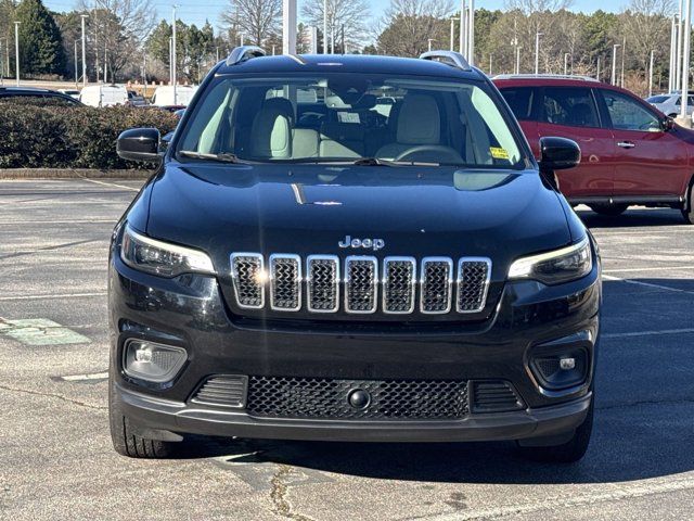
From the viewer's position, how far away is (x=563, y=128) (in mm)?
14602

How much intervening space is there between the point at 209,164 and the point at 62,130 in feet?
59.6

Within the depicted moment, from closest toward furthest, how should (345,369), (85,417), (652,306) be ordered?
(345,369), (85,417), (652,306)

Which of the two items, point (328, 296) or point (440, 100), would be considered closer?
point (328, 296)

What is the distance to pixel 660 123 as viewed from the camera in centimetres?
1516

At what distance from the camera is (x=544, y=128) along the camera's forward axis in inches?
571

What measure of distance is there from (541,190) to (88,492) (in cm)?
233

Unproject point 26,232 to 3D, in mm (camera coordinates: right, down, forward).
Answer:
(-3710, -320, 13367)

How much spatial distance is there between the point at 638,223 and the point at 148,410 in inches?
501

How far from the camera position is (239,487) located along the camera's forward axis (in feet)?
15.3

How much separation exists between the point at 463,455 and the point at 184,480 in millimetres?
1274

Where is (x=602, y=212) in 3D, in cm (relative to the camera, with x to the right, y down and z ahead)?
(370, -70, 1672)

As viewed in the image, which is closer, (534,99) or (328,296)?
(328,296)

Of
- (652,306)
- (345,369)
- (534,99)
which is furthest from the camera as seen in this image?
(534,99)

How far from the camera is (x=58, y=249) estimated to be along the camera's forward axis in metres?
12.0

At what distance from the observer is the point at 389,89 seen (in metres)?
6.18

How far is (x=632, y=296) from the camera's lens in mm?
9609

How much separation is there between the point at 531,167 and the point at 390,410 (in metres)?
1.86

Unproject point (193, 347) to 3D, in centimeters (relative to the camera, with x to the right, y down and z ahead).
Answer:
(-57, 32, 429)

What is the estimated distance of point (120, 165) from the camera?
923 inches

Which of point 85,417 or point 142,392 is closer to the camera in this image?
point 142,392

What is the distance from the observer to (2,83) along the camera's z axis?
259 ft

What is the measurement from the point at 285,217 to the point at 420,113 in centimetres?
174
